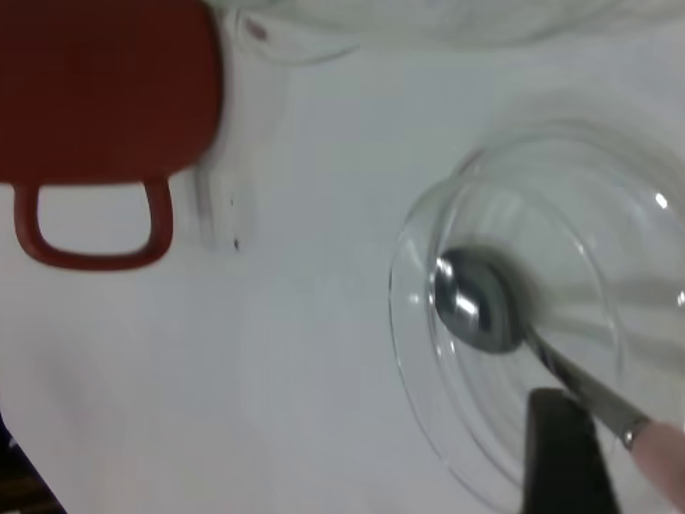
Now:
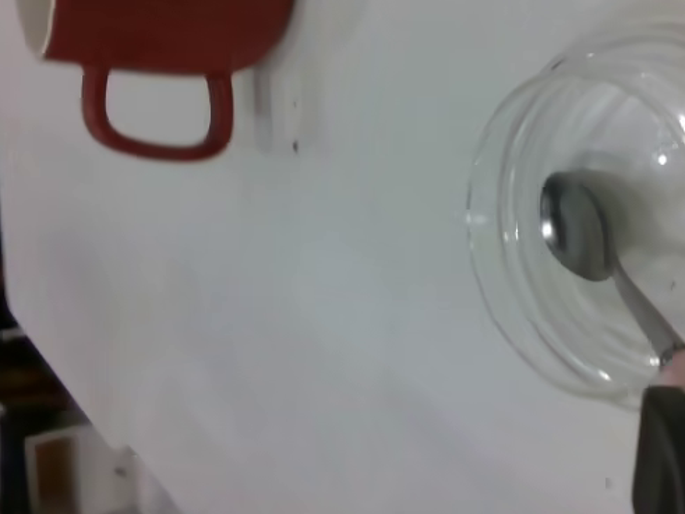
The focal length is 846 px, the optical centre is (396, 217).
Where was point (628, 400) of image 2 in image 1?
hidden
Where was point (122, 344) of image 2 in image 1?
[101, 454]
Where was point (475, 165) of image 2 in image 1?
[399, 256]
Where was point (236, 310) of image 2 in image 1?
[200, 415]
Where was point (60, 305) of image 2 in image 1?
[45, 415]
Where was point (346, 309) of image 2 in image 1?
[299, 409]
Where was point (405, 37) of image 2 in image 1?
[323, 130]
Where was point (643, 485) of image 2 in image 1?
on the gripper
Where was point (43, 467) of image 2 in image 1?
out of view
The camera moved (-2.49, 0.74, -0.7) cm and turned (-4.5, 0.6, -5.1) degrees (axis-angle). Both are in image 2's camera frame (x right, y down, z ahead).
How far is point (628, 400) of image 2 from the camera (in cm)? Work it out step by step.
Same point in image 1: hidden, so can't triangulate
Depth by eye ≈ 21.3 cm
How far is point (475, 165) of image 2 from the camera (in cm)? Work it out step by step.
Same point in image 1: (399, 256)
Lens distortion: small
Without the rotation = (399, 256) rotated by (4.5, -0.6, 5.1) degrees = (390, 189)
Shift in x = 390 − 475 = -85 px
Pixels from centre = 390 − 396 = -6 px
Depth = (focal length × move right − pixels from centre × move ahead) / shift = (846 × (-2.49) − (-6) × (-0.7)) / (-85) = (-2106.54 − 4.2) / (-85) = -2110.74 / (-85) = 24.8 cm
